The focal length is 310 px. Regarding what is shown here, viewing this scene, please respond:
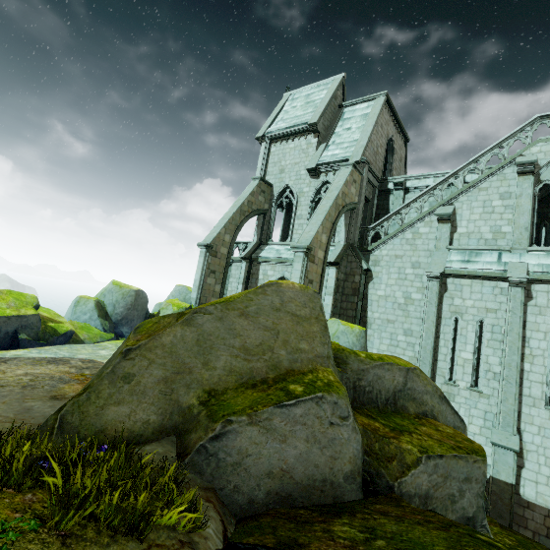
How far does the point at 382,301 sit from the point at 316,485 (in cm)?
1433

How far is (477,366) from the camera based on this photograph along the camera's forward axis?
14963 millimetres

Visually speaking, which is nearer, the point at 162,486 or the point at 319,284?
the point at 162,486

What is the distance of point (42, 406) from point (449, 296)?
51.8 ft

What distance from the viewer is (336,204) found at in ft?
55.5

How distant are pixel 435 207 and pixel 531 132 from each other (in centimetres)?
520

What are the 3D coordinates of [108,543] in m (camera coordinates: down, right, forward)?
(2.28, -1.42, 2.70)

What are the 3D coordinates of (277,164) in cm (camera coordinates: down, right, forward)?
(-837, 20, 2359)

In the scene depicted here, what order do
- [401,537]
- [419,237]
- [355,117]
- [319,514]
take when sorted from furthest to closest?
[355,117]
[419,237]
[319,514]
[401,537]

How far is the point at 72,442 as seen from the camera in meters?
4.57

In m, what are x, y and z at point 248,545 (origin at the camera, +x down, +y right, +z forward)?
(2.61, -0.26, 3.10)

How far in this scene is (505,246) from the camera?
1515 cm

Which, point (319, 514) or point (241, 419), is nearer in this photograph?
point (319, 514)

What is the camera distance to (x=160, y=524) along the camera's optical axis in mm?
3107

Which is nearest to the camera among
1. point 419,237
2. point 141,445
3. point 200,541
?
point 200,541

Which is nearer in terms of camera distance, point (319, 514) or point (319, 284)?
point (319, 514)

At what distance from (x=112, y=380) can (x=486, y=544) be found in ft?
17.9

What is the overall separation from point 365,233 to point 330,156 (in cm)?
559

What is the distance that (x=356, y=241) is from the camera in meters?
19.1

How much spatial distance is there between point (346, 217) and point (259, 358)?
14.7 meters

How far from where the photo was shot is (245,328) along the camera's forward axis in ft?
21.1

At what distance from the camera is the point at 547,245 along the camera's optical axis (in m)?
19.1

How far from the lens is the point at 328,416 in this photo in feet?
17.1
